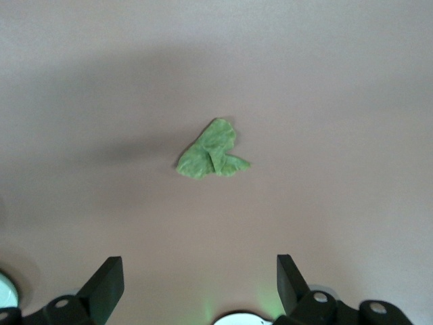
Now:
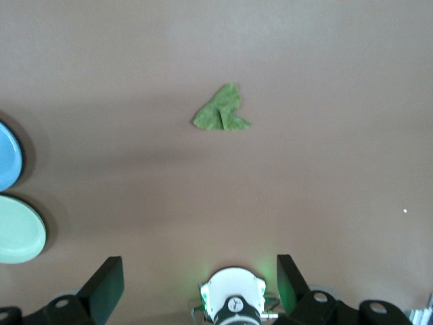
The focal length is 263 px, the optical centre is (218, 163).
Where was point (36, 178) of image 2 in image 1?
out of view
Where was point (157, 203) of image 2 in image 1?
[144, 255]
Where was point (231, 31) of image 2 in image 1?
[218, 52]
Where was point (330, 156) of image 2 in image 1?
[350, 193]
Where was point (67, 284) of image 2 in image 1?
out of view
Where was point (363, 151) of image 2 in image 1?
[391, 185]
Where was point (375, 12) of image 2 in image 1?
[417, 12]
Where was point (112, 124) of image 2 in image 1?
[77, 175]
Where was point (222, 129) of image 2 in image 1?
[214, 174]
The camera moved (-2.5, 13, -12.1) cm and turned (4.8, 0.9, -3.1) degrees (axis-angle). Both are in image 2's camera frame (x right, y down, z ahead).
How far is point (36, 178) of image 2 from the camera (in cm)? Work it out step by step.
In image 1: out of view, so can't triangulate
Estimated depth ≈ 60.5 cm
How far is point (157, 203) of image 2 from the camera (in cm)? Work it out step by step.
In image 1: (144, 255)
Lens distortion: small
With the camera's turn undone = (144, 255) rotated by (-4.8, -0.9, 3.1) degrees = (131, 277)
Shift in y = 277 - 203 = 74 px
Pixels from centre = 277 - 163 = 114 px
Depth = (focal length * move down - pixels from centre * move ahead) / shift = (263 * 13 - 114 * (-12.1)) / 74 = (3419 - (-1379.4)) / 74 = 4798.4 / 74 = 64.8 cm
